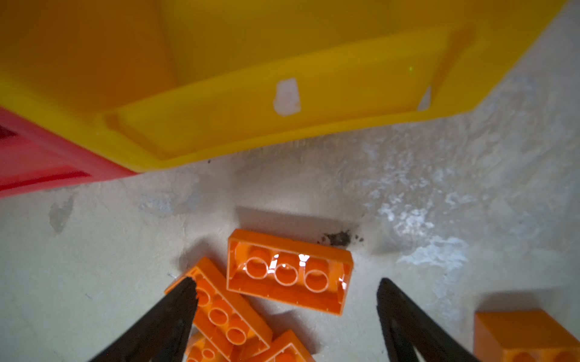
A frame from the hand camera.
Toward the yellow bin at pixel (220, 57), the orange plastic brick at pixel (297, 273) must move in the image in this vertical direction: up.
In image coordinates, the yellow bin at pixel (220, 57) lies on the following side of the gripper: left.
